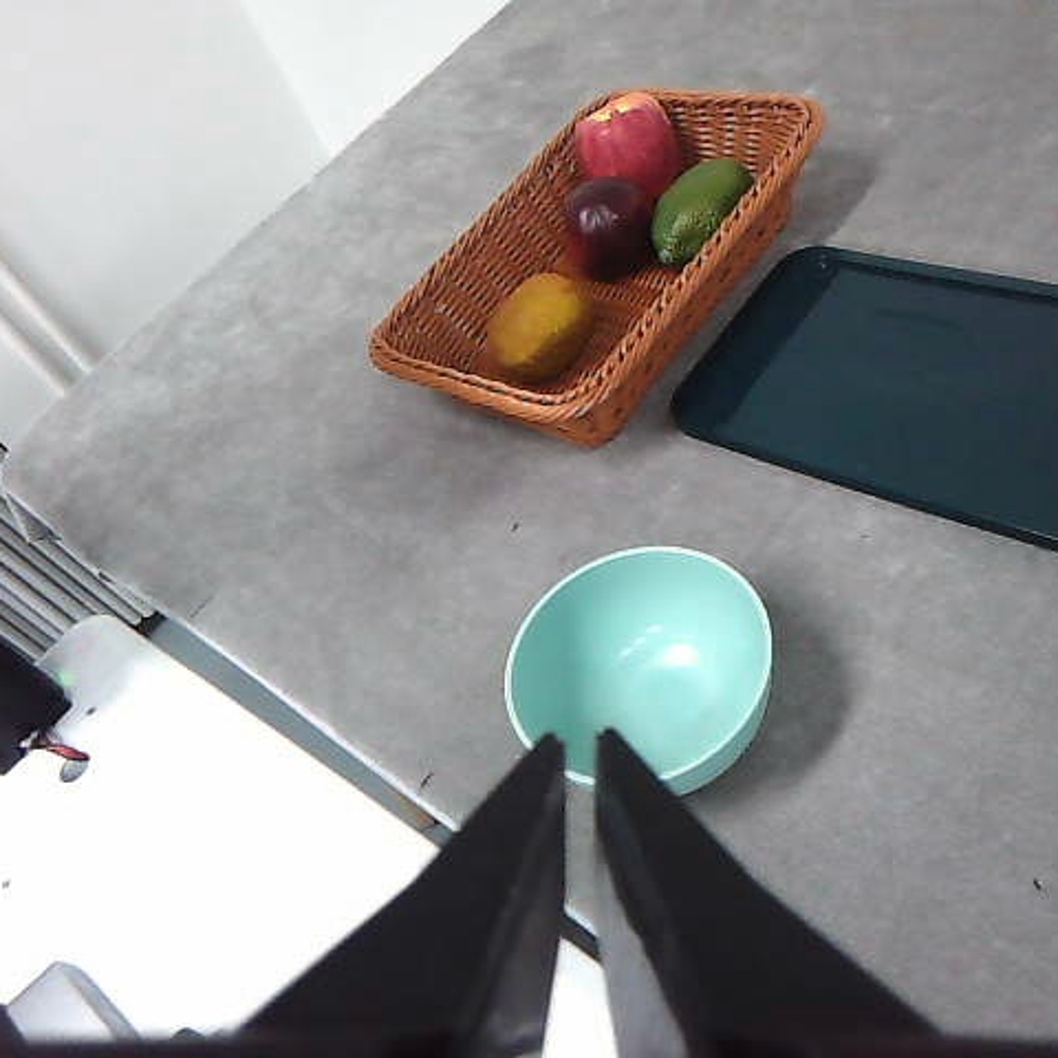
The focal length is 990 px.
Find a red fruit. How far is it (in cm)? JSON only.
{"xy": [624, 137], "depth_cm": 65.9}
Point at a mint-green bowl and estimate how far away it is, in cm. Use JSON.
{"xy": [649, 644], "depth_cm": 48.3}
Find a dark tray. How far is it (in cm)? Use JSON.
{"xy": [1039, 413], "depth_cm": 50.0}
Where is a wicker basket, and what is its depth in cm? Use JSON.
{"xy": [428, 342], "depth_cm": 65.0}
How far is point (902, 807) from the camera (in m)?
0.408
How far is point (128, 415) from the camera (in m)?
0.783
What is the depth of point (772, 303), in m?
0.616
